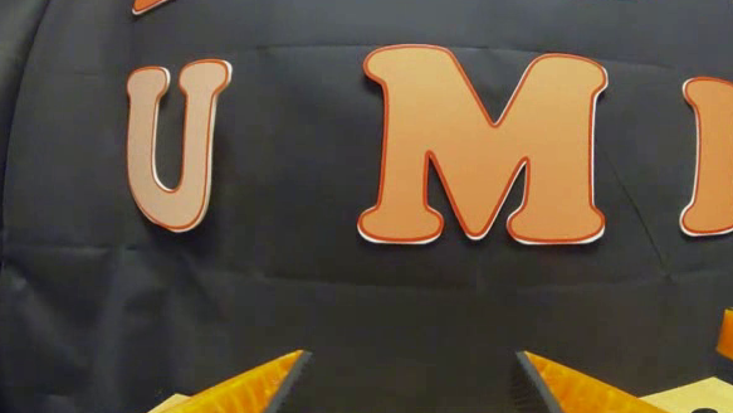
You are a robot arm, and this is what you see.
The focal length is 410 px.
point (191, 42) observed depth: 60.1 centimeters.
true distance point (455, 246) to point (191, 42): 58.6 centimeters.
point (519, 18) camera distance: 53.7 centimeters.
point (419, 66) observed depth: 54.7 centimeters.
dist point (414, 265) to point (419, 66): 33.3 centimeters.
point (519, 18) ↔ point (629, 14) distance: 20.9 centimeters.
